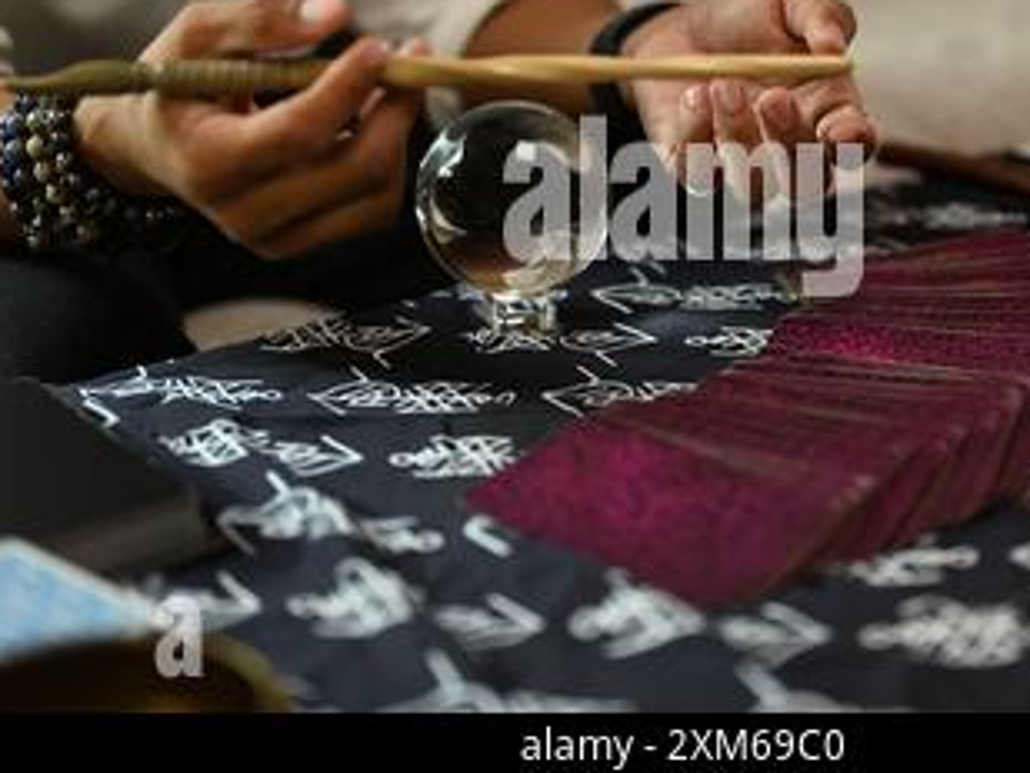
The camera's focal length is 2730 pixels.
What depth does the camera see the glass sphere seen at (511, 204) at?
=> 39.9 in
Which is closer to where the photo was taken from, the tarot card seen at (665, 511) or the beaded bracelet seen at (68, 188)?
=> The tarot card
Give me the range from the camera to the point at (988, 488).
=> 34.1 in
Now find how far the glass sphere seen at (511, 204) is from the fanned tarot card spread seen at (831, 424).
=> 6.9 in
